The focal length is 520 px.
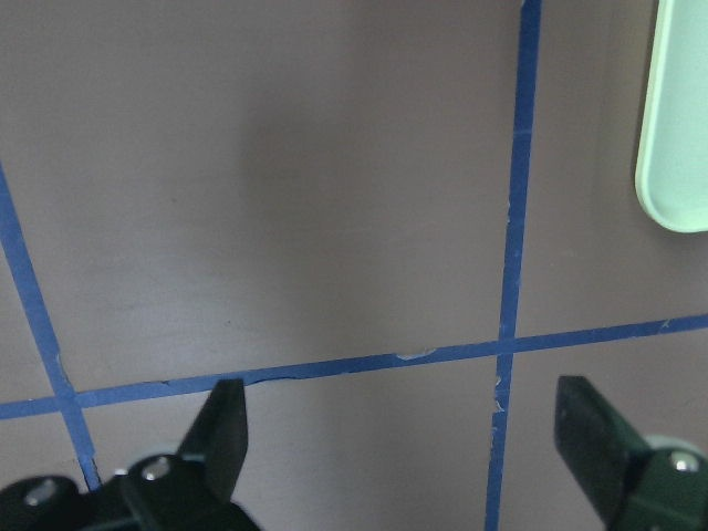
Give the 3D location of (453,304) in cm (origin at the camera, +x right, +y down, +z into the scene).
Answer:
(4.9, 2.2, 28.0)

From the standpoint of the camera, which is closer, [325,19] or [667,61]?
[325,19]

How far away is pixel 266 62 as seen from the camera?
0.723ft

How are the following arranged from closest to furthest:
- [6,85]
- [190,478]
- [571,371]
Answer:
[190,478]
[6,85]
[571,371]

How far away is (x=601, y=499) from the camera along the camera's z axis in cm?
11.5

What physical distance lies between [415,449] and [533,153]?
18.6 centimetres

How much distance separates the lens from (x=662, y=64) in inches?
9.42

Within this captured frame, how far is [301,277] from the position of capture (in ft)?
0.856

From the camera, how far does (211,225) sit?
24.4 centimetres

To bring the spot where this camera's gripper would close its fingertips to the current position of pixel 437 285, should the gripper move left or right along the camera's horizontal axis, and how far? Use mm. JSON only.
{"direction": "right", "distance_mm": 28}

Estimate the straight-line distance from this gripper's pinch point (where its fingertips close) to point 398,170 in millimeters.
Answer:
121

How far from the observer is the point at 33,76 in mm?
209

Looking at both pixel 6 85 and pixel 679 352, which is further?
pixel 679 352

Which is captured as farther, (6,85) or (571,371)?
(571,371)

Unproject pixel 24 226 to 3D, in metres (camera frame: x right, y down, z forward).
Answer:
(-0.151, -0.017, 0.231)

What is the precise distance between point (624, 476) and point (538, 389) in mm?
215

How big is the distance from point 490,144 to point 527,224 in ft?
0.157

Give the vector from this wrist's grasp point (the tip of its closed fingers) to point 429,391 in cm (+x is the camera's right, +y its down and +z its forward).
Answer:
(2.7, 3.5, 14.1)

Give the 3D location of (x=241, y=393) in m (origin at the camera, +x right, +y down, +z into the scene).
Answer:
(-0.032, 0.034, 0.137)

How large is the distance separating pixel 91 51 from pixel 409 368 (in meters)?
0.216

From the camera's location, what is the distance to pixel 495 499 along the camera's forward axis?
13.47 inches

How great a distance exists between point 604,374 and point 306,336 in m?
0.184

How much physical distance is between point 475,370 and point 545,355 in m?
0.043

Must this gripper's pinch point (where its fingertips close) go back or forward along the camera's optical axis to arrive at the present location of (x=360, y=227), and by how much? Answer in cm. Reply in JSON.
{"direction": "forward", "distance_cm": 9.6}

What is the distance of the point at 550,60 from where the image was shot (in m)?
0.238

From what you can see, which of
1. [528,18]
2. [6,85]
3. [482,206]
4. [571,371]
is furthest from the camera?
[571,371]

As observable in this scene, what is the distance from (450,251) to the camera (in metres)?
0.268
